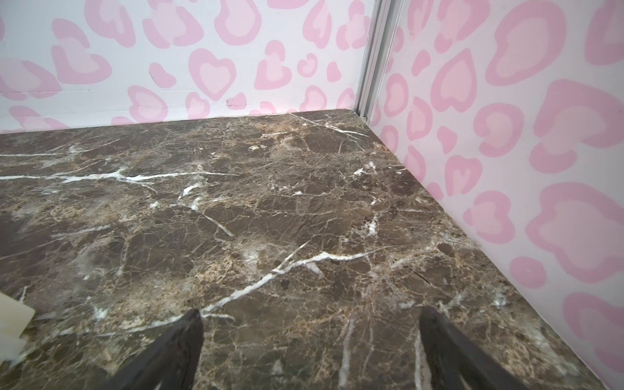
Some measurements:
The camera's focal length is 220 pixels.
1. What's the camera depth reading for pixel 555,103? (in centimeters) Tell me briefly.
Around 21.3 cm.
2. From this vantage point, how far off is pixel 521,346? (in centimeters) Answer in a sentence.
It's 17.3 cm away.
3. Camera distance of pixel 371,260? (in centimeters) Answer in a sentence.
The depth is 21.6 cm.
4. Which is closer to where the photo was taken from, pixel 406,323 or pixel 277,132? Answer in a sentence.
Pixel 406,323 sits closer.
